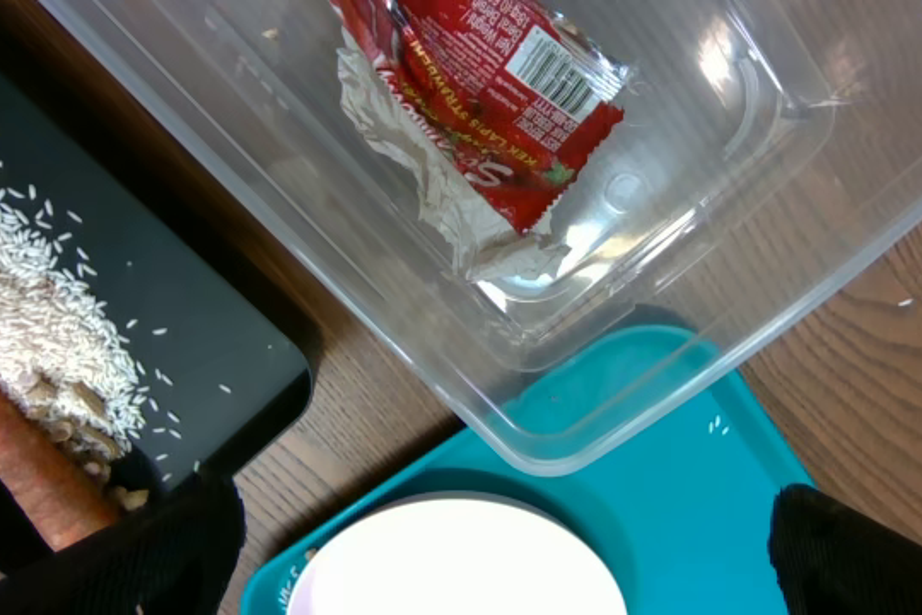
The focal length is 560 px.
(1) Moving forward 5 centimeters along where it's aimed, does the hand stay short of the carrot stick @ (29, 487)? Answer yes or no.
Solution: yes
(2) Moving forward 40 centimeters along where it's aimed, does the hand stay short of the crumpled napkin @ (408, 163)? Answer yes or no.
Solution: no
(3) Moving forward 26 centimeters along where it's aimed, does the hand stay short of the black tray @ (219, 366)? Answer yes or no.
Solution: no
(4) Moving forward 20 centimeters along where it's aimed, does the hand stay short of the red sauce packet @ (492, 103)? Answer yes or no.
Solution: no
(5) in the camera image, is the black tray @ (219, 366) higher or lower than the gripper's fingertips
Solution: higher
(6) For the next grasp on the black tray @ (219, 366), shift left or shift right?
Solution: left
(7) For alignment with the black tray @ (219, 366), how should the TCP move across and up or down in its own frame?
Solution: left: 14.3 centimeters; down: 7.3 centimeters
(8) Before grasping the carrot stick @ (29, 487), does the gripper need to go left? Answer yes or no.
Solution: yes
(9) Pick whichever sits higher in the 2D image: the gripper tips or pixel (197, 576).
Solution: the gripper tips
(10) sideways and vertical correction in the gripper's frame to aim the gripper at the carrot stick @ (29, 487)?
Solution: left: 22.4 centimeters; down: 11.6 centimeters
